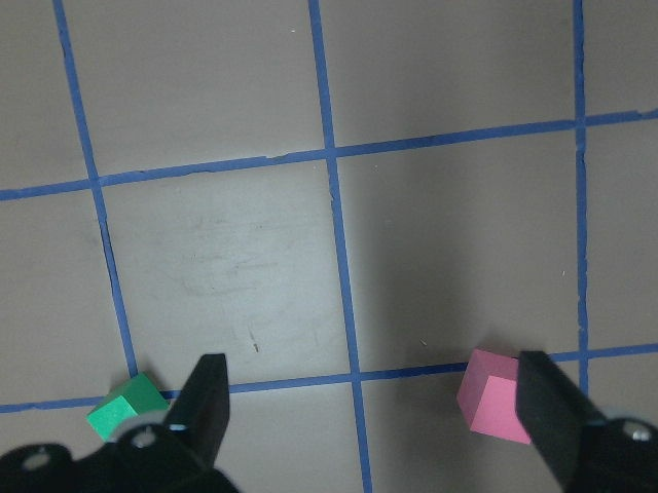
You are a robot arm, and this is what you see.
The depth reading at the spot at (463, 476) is 53.2 centimeters.
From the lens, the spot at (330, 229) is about 48.2 centimeters away.
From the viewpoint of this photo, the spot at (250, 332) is 50.6 centimeters away.
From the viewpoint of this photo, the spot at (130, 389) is 48.7 centimeters away.
